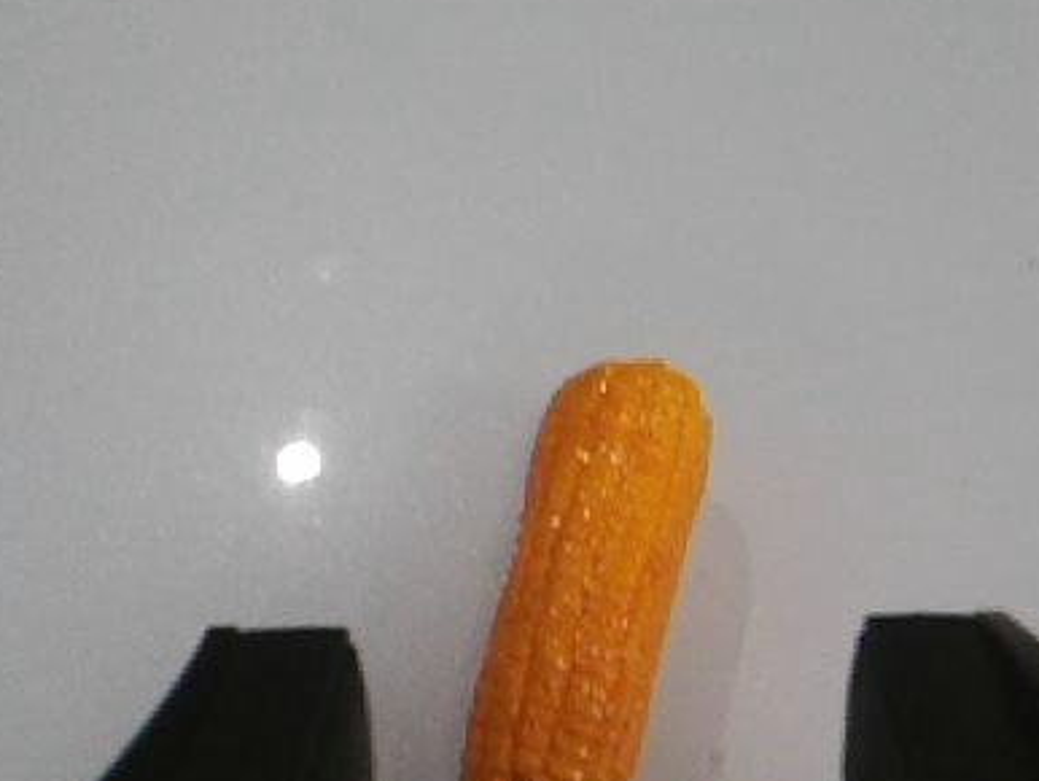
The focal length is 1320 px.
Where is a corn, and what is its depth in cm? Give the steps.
Pixel: (623, 445)
Edges: (498, 615), (661, 655)
Size in pixels = sqrt((661 - 498)**2 + (655 - 615)**2) = 168 px
Physical size ~ 3.8 cm
Distance = focal length * physical size / size in pixels = 1320 * 3.8 / 168 = 29.9 cm
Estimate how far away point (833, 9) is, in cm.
48.2
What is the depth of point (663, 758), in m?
0.321
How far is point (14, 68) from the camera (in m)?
0.466
